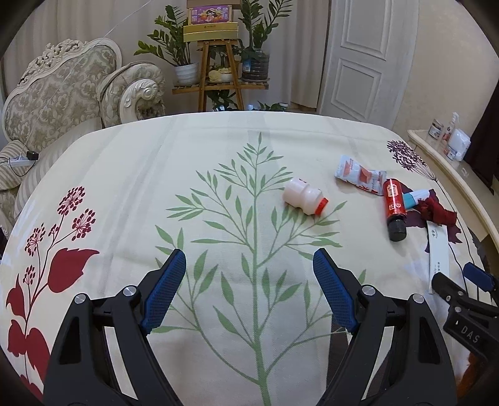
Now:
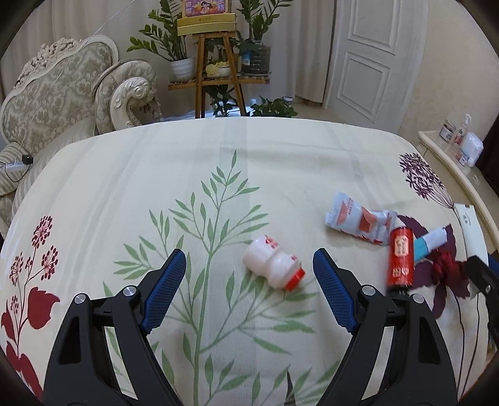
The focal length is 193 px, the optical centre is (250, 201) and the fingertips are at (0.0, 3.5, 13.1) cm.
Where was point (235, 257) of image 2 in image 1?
[274, 198]
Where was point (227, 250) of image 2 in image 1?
[267, 193]
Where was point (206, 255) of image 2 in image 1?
[252, 197]
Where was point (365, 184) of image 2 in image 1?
[361, 158]
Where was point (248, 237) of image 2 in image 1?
[281, 185]
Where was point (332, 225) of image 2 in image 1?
[340, 176]
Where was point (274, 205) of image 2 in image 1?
[296, 167]
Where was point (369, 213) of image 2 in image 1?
[365, 169]
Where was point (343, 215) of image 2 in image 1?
[347, 170]
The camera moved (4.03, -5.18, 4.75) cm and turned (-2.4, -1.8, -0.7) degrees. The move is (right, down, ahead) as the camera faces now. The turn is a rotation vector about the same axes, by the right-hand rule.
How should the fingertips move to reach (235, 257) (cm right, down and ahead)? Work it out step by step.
In image 1: (274, 198)
Lens distortion: small
Corrected for the turn = (274, 198) rotated by (2.4, 1.8, 0.7) degrees = (280, 190)
Disparity in y = 190 - 257 = -67 px
Pixels from centre = 190 - 201 = -11 px
Depth = (focal length * move down - pixels from centre * move ahead) / disparity = (193 * (-5.18) - (-11) * 4.75) / (-67) = (-999.74 - (-52.25)) / (-67) = -947.49 / (-67) = 14.1 cm
Right of the camera = (x - centre x) * depth / focal length = (235 - 250) * 14.1 / 193 = -1.1 cm
Down from the camera = (y - centre y) * depth / focal length = (257 - 201) * 14.1 / 193 = 4.1 cm
Offset = (right, down, depth) - fingertips = (-1.1, 4.1, 14.1) - (0.0, 3.5, 13.1) = (-1.1, 0.6, 1.0) cm
Would the fingertips close on that exact spot? maybe
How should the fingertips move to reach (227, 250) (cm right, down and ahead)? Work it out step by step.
In image 1: (267, 193)
Lens distortion: small
Corrected for the turn = (267, 193) rotated by (2.4, 1.8, 0.7) degrees = (273, 185)
Disparity in y = 185 - 250 = -65 px
Pixels from centre = 185 - 201 = -16 px
Depth = (focal length * move down - pixels from centre * move ahead) / disparity = (193 * (-5.18) - (-16) * 4.75) / (-65) = (-999.74 - (-76)) / (-65) = -923.74 / (-65) = 14.2 cm
Right of the camera = (x - centre x) * depth / focal length = (227 - 250) * 14.2 / 193 = -1.7 cm
Down from the camera = (y - centre y) * depth / focal length = (250 - 201) * 14.2 / 193 = 3.6 cm
Offset = (right, down, depth) - fingertips = (-1.7, 3.6, 14.2) - (0.0, 3.5, 13.1) = (-1.7, 0.1, 1.1) cm
Would the fingertips close on that exact spot? maybe
